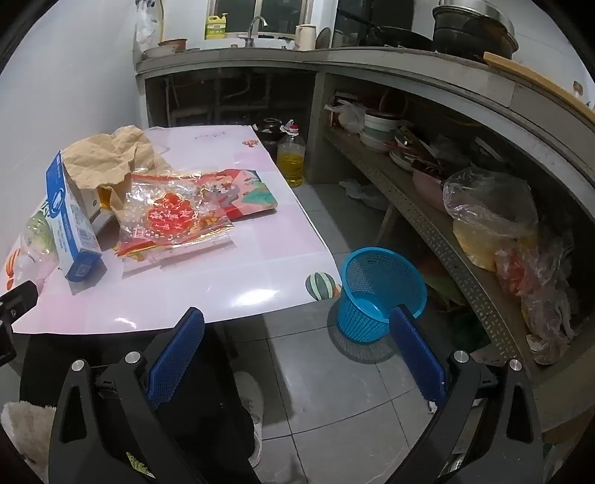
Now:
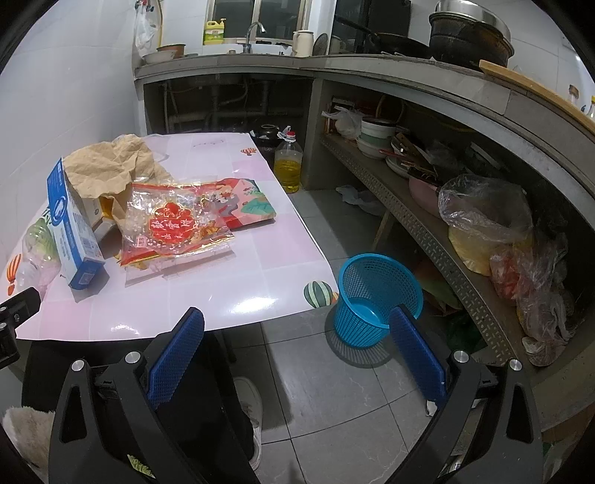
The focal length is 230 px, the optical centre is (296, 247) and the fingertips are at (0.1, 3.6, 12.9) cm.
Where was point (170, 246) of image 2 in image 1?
[168, 237]
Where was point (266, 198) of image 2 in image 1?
[267, 189]
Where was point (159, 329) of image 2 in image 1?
[156, 322]
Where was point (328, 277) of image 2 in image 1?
[331, 268]
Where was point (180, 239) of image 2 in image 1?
[178, 230]
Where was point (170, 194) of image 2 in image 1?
[169, 185]
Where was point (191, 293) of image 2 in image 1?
[190, 285]
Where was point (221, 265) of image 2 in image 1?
[221, 256]
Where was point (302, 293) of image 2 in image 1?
[303, 285]
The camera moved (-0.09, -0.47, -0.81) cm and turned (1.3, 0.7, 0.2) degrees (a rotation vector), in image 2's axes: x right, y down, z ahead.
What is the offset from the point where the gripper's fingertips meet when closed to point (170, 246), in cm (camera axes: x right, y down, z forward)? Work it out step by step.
Same point in image 1: (168, 237)
Lens distortion: too large to triangulate
Estimated depth: about 22.4 cm
Right of the camera: about -13.8 cm
Down from the camera: about -0.1 cm
Offset = (right, down, depth) - fingertips = (-13.8, -0.1, 22.4) - (0.1, 3.6, 12.9) = (-13.9, -3.7, 9.5) cm
Would closing now pinch that exact spot? no
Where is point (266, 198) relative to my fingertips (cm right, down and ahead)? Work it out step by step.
Same point in image 1: (267, 189)
Lens distortion: small
Without the rotation = (267, 189) rotated by (-1.3, -0.7, -0.2) degrees = (264, 195)
Parallax in y = 195 - 198 = -3 px, too small to triangulate
Estimated depth: about 31.0 cm
Right of the camera: about -4.2 cm
Down from the camera: about -6.7 cm
Offset = (right, down, depth) - fingertips = (-4.2, -6.7, 31.0) - (0.1, 3.6, 12.9) = (-4.3, -10.3, 18.1) cm
Would closing now pinch that exact spot? no
